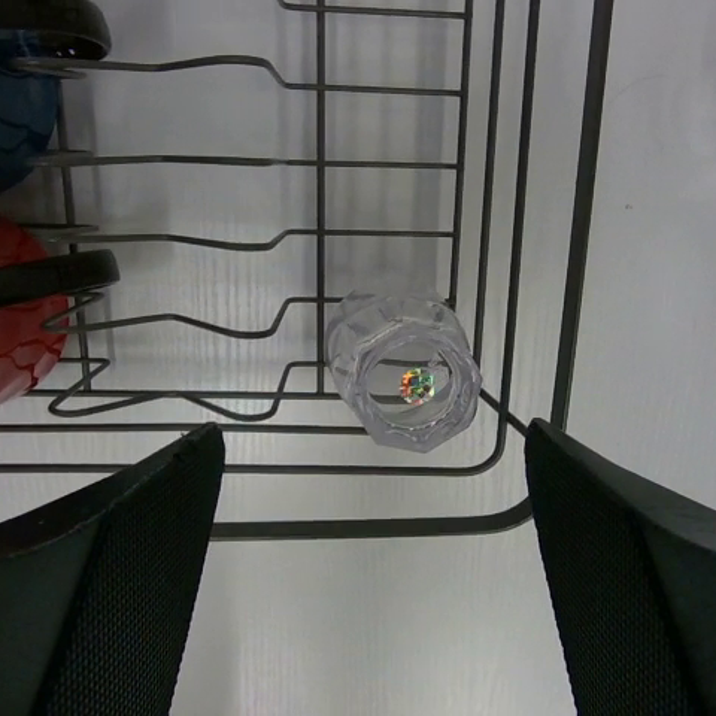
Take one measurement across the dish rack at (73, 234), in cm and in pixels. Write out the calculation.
Physical span ≈ 20.2 cm
Edges: (64, 219), (492, 219)
Span in pixels = 492 − 64 = 428 px
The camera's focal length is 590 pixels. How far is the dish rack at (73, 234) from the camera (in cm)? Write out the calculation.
Depth = focal length × physical span ÷ span in pixels = 590 × 20.2 ÷ 428 = 27.8 cm
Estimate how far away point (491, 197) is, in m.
0.280
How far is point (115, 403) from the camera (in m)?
0.293
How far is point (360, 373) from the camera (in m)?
0.204
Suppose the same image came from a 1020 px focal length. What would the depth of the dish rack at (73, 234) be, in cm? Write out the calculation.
Depth = focal length × physical span ÷ span in pixels = 1020 × 20.2 ÷ 428 = 48.1 cm
